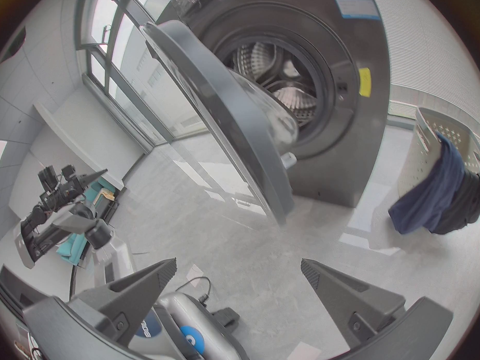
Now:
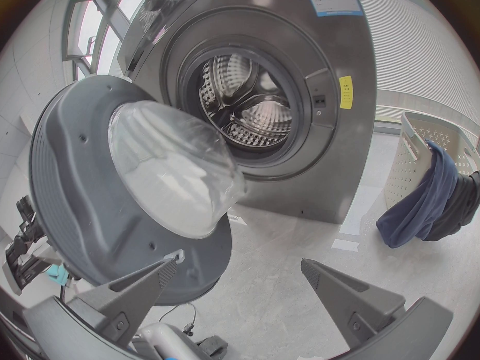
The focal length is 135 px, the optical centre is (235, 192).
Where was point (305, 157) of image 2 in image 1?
[326, 138]
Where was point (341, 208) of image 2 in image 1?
[356, 192]
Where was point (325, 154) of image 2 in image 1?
[344, 136]
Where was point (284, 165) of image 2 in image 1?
[306, 145]
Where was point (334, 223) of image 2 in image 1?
[348, 206]
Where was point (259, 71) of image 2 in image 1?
[282, 60]
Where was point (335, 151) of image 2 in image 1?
[354, 134]
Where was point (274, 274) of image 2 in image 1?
[288, 252]
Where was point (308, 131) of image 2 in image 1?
[330, 114]
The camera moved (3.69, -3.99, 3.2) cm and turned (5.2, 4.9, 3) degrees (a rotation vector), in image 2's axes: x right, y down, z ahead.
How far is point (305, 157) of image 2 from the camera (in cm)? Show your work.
In image 1: (326, 138)
Lens distortion: too large to triangulate
Depth by eye ≈ 29.6 cm
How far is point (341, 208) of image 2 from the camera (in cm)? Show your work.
In image 1: (356, 192)
Lens distortion: too large to triangulate
Depth by eye ≈ 35.9 cm
